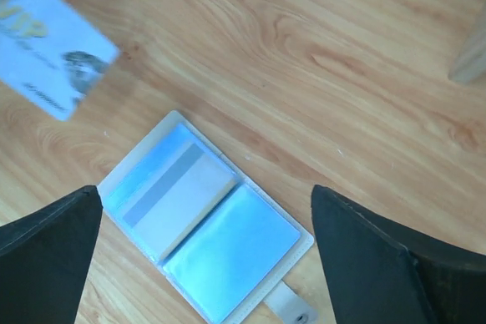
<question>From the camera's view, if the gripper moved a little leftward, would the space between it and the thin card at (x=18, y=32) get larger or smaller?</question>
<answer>smaller</answer>
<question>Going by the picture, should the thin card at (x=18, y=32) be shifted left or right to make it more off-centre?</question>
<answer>left</answer>
